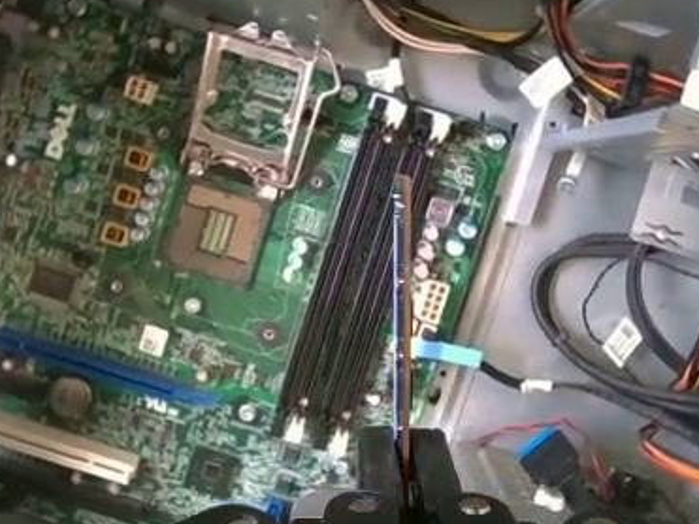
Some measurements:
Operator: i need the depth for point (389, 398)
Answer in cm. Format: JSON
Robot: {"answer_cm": 35.8}
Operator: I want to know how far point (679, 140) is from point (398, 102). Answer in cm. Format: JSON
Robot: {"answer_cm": 12.8}
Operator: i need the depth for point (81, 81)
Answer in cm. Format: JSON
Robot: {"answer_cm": 34.1}
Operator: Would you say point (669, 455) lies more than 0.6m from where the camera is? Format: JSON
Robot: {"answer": false}
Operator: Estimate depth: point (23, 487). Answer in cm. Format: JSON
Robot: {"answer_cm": 35.8}
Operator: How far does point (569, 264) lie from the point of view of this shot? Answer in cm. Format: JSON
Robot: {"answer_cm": 36.7}
